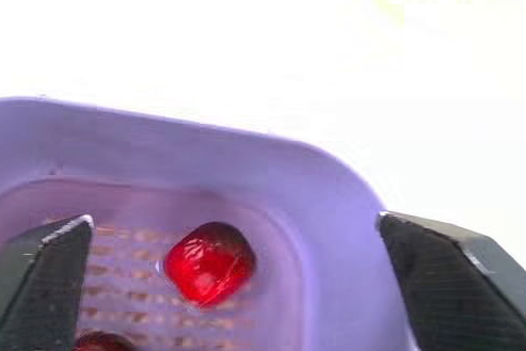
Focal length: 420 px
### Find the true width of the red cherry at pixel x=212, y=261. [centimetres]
3.2 cm

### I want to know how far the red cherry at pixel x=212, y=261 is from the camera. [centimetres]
15.5 cm

